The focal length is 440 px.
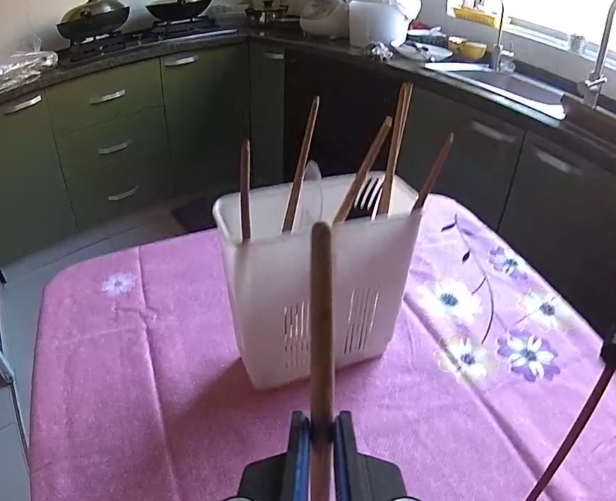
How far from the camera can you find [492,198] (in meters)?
1.046

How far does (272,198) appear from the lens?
0.320m

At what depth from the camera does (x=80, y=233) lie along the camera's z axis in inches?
68.45

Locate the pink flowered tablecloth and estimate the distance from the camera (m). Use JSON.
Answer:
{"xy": [155, 393], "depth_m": 0.354}

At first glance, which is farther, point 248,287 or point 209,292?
point 209,292

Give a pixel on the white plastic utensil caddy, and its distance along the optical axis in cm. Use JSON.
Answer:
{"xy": [267, 294], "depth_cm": 29.5}

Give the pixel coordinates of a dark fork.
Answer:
(368, 196)

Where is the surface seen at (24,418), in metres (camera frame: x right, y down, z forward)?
(-0.890, 0.480, 1.063)

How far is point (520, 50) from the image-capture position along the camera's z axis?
52.35 inches

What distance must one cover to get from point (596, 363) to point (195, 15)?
2.035m

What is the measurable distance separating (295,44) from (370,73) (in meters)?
0.400

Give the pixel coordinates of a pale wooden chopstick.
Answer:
(322, 379)

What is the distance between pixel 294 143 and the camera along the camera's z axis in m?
1.741

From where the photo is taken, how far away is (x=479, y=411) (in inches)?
13.55

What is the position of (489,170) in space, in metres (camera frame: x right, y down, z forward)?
(0.454, -0.215, 1.028)

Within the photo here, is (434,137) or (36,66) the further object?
(36,66)

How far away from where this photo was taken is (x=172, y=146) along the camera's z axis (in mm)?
1808

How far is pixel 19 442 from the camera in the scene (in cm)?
99.1

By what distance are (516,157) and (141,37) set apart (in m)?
1.599

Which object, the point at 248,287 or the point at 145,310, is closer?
the point at 248,287

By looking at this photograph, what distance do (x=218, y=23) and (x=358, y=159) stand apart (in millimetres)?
1201
